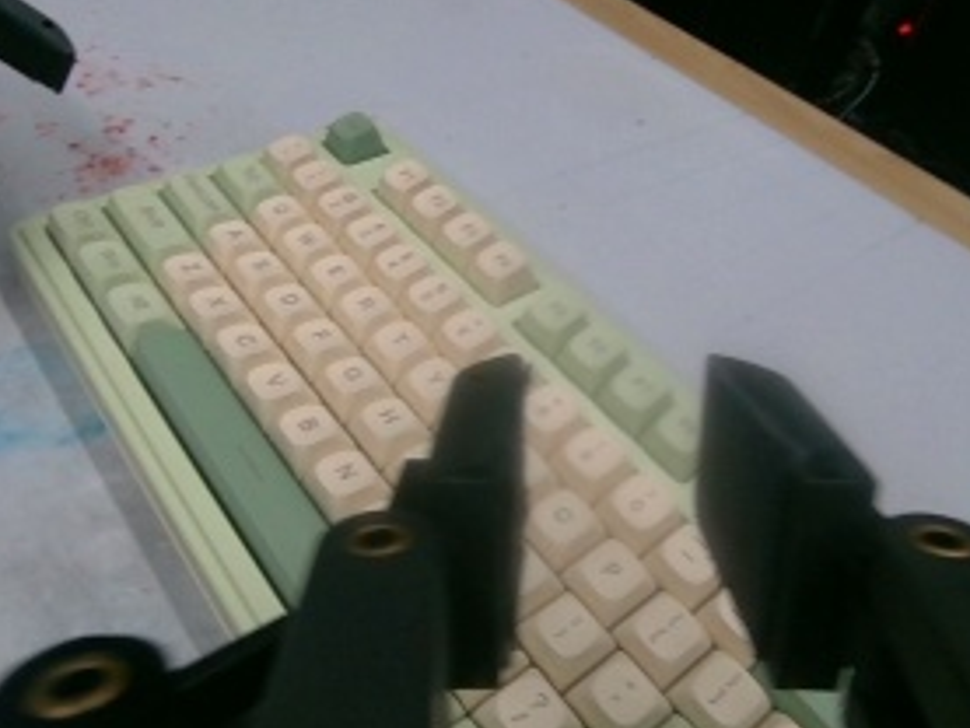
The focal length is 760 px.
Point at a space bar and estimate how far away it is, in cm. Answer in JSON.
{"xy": [257, 488], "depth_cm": 18.9}
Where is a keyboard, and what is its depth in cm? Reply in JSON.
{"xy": [278, 288], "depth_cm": 23.6}
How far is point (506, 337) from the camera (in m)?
0.238
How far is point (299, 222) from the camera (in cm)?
26.3
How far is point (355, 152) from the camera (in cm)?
29.2
